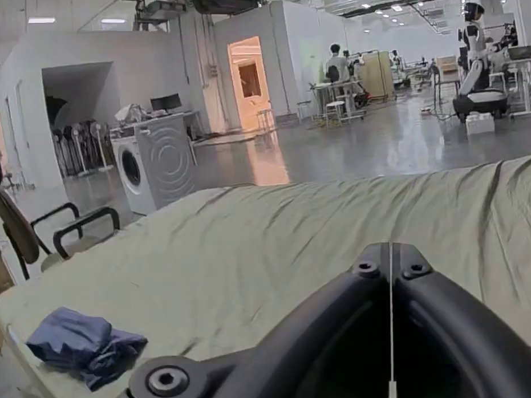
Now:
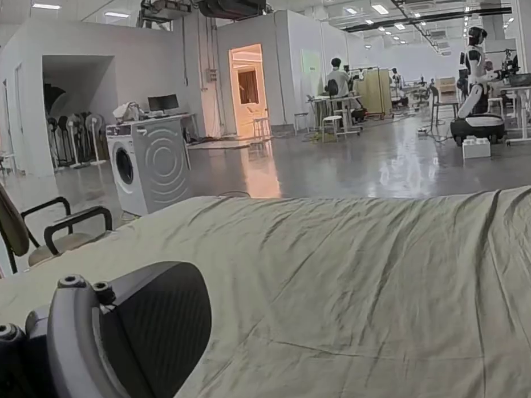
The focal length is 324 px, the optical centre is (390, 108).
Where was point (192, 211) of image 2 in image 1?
[197, 204]
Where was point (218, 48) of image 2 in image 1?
[217, 44]
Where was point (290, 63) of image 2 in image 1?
[289, 53]
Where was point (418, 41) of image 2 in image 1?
[416, 21]
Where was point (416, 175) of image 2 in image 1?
[422, 155]
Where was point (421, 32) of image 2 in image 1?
[419, 12]
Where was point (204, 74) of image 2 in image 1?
[204, 71]
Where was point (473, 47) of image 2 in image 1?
[470, 23]
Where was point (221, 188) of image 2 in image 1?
[229, 181]
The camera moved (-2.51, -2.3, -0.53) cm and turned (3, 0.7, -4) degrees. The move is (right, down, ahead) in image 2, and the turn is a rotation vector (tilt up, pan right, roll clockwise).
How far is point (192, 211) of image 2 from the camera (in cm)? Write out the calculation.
In image 1: (197, 204)
Lens distortion: too large to triangulate
Estimated depth ≈ 114.9 cm
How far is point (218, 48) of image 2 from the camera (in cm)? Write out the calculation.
In image 1: (217, 44)
Lens distortion: too large to triangulate
Estimated depth ≈ 757.2 cm
